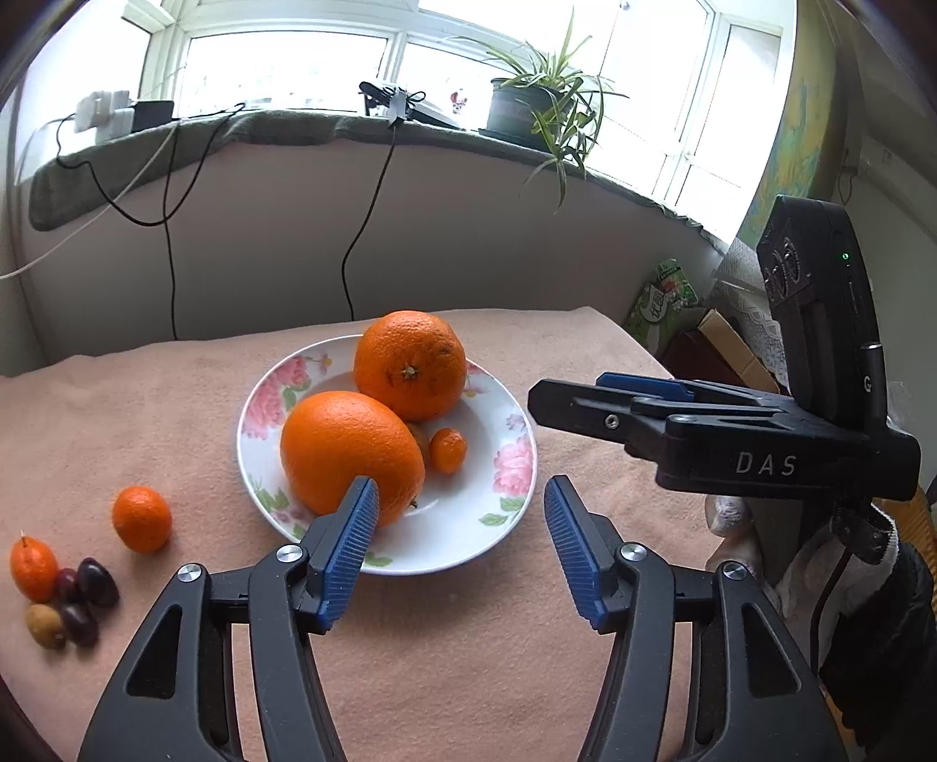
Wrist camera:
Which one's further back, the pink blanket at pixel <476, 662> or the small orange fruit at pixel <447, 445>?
small orange fruit
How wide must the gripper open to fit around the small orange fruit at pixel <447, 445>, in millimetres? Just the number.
22
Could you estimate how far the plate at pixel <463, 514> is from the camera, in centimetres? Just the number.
18.9
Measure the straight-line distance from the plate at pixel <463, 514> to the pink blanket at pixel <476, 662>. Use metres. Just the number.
0.082
